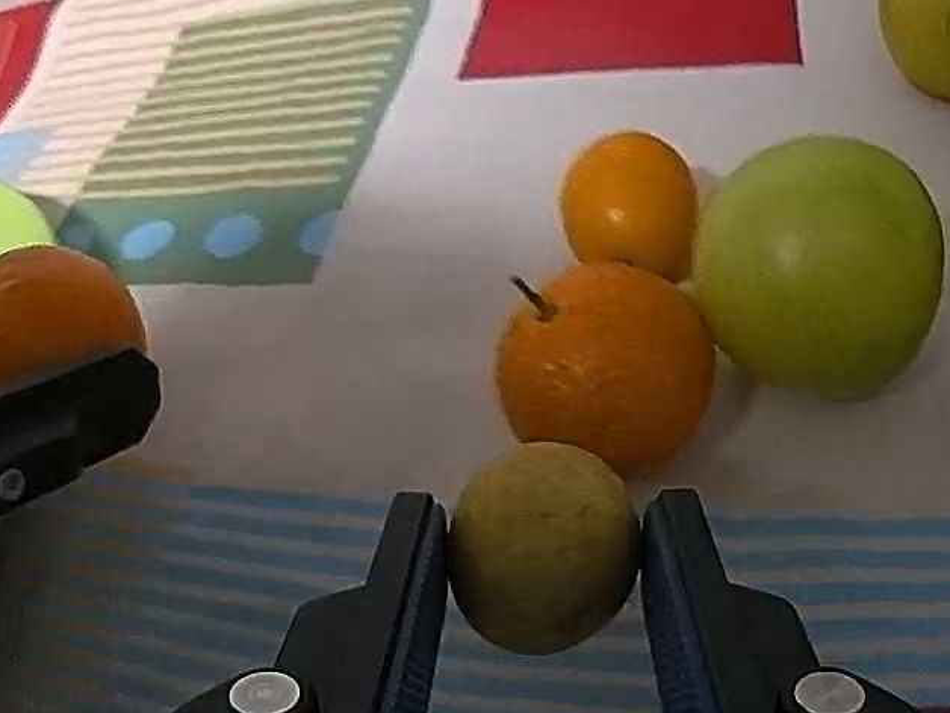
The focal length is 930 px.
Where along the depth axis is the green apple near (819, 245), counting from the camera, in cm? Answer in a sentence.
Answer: The distance from the camera to the green apple near (819, 245) is 15.6 cm.
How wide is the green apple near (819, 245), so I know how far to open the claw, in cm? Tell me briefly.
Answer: The green apple near (819, 245) is approximately 4.6 cm in width.
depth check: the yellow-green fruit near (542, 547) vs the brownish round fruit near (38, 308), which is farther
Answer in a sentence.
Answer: Seen from the camera, of the yellow-green fruit near (542, 547) and the brownish round fruit near (38, 308) the further one is the brownish round fruit.
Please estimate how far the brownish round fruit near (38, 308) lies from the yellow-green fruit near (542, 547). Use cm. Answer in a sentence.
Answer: The vector from the brownish round fruit near (38, 308) to the yellow-green fruit near (542, 547) has a length of 9.5 cm.
